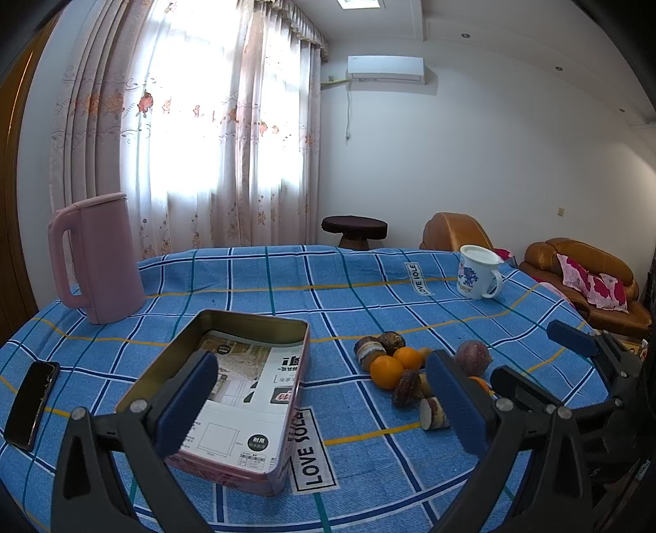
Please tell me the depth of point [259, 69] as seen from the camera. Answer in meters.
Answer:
~1.233 m
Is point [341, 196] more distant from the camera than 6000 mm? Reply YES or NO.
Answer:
NO
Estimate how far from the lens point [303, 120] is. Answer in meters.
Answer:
~1.995 m
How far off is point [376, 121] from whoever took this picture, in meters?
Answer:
~2.192 m
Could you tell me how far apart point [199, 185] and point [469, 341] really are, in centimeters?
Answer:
~137.6 cm
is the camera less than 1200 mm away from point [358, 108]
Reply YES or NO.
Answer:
NO
